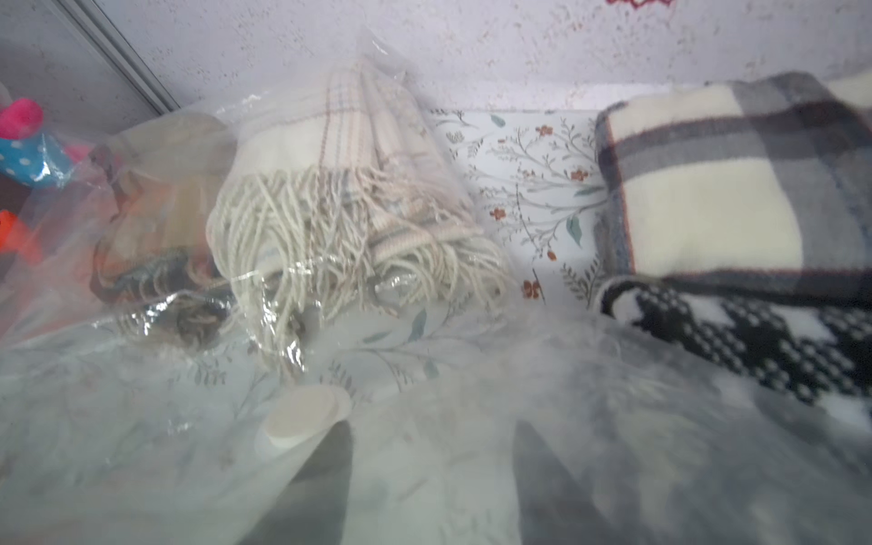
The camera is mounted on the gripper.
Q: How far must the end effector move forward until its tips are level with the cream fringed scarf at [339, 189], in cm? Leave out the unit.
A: 19.0
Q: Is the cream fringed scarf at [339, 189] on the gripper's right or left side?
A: left
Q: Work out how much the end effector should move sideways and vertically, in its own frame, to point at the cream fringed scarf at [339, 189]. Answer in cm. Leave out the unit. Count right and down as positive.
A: (-7.9, -2.9)
